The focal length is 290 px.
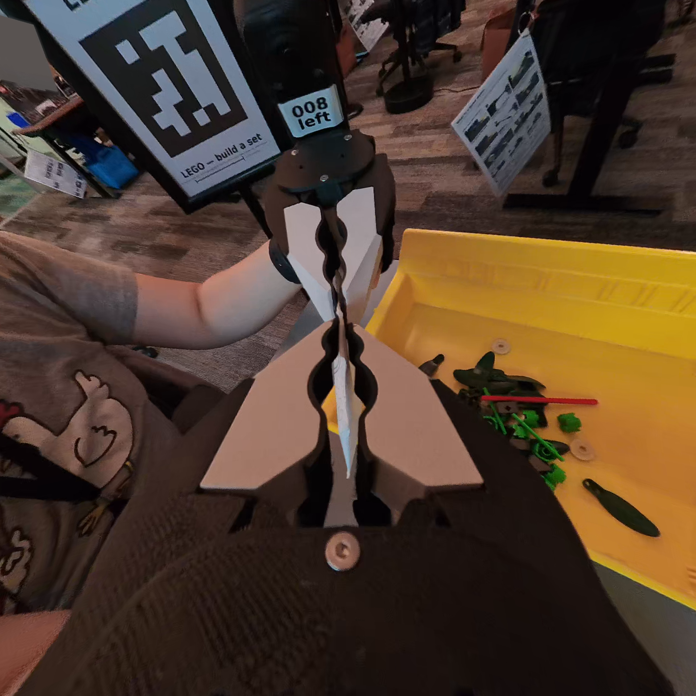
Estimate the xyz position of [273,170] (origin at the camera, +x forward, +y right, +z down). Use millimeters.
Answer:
(553, -142, -335)

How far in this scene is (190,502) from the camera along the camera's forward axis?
6.1cm

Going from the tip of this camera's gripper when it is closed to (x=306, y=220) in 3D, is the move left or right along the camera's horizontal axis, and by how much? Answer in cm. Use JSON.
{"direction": "left", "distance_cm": 2.5}

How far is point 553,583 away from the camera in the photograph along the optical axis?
0.162 ft

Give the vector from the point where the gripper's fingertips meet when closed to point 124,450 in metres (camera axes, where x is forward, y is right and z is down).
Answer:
(0.200, -0.269, 0.137)

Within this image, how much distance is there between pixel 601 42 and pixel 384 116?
1585mm

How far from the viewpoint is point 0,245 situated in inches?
11.92

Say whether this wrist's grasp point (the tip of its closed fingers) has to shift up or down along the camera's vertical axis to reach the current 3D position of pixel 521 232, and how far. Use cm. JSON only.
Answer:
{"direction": "up", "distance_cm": 49.9}

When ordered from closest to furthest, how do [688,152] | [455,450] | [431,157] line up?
[455,450], [688,152], [431,157]

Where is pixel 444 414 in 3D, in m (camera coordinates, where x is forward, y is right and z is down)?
(0.082, 0.027, 0.019)

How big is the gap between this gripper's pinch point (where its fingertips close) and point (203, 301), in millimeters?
313

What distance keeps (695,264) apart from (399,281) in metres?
0.225

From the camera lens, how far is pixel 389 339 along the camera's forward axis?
336mm

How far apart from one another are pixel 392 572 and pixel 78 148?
445.7 cm

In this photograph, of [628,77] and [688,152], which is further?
[688,152]

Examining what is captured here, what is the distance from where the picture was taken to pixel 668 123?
136.8cm

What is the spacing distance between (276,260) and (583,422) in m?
0.331

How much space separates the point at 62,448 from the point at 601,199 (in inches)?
69.68

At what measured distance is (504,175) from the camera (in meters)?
1.169

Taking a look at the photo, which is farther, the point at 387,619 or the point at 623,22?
the point at 623,22

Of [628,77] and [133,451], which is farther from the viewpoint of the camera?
[628,77]

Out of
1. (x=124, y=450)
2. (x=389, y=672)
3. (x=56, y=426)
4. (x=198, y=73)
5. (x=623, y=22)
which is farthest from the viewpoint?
(x=623, y=22)

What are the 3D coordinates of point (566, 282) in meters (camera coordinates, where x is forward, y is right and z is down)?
(0.256, 0.192, -0.057)

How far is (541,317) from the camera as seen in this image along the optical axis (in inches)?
11.70

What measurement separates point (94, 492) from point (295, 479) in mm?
372

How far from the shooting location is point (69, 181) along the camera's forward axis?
10.297 ft

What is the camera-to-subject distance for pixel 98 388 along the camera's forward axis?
34.6cm
